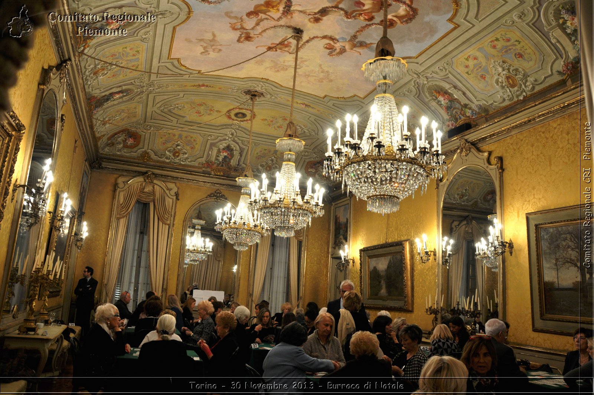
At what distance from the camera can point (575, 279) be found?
21.6 feet

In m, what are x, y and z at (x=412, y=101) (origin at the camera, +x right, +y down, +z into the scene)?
(2.68, -2.22, 9.95)

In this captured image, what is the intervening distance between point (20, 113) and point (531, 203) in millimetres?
8049

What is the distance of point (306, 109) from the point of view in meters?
11.5

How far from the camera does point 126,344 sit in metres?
5.56

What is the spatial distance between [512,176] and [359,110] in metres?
4.12

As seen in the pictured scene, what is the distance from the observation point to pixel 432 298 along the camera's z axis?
9.74 meters

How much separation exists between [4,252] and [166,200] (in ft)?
28.6

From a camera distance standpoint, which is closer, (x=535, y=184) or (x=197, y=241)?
(x=535, y=184)

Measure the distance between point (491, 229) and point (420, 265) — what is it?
91.8 inches

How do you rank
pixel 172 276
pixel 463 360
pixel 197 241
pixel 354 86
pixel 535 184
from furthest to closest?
1. pixel 197 241
2. pixel 172 276
3. pixel 354 86
4. pixel 535 184
5. pixel 463 360

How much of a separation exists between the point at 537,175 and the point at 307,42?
4.91 m

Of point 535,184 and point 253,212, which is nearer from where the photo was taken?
point 535,184

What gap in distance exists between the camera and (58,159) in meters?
7.92

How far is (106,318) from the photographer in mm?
5527

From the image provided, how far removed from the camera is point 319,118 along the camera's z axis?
38.7ft

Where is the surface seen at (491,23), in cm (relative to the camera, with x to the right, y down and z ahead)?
(324, -289, 715)

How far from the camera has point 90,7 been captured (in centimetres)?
660

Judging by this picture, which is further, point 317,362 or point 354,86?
point 354,86

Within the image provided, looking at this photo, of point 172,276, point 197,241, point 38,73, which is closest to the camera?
point 38,73

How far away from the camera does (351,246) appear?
539 inches

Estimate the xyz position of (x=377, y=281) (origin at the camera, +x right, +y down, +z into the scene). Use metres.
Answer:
(2.22, 2.32, 11.93)

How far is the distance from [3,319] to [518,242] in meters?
8.18
